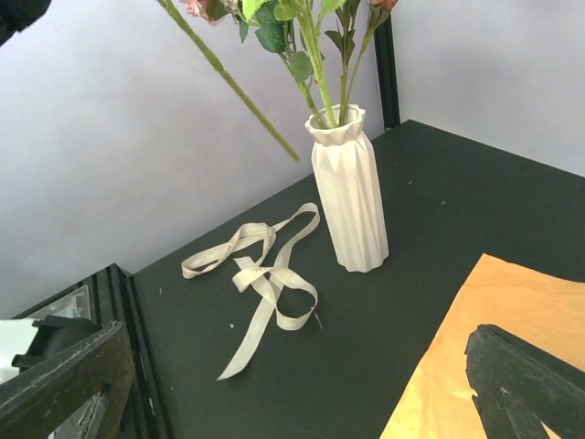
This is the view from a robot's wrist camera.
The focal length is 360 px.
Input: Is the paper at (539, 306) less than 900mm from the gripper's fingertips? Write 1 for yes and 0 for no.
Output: 1
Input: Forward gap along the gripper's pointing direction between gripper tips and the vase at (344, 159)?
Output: 342mm
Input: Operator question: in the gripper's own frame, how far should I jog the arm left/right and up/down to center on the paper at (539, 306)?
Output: 292mm right, then 206mm down
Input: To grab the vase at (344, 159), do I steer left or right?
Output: right
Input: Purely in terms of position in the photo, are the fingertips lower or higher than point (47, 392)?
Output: higher
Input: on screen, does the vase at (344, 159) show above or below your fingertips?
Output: above
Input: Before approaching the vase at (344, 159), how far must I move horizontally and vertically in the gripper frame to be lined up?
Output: 56mm right, then 48mm down
